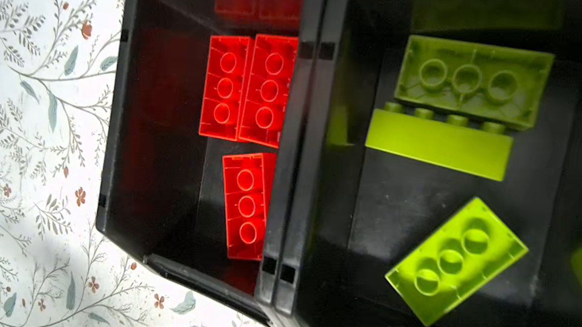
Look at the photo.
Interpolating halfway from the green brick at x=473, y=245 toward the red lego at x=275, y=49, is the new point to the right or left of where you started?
left
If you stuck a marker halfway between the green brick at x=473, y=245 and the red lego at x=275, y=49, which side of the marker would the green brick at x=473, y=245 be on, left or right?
right
